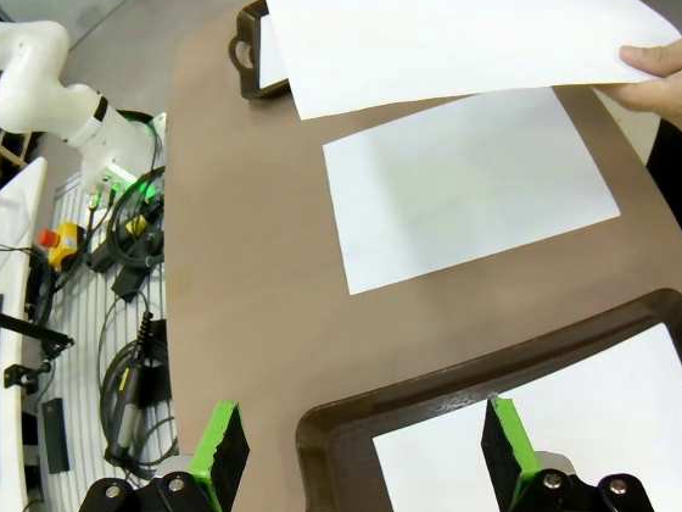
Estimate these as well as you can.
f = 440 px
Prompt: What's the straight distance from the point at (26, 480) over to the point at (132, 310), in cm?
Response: around 46.6 centimetres

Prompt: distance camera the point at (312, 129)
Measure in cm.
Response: around 56.9 centimetres

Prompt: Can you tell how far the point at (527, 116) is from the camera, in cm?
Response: around 46.8 centimetres

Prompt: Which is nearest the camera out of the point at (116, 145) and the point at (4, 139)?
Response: the point at (116, 145)

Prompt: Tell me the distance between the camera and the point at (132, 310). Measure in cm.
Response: around 74.7 centimetres

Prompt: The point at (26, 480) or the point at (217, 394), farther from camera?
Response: the point at (26, 480)

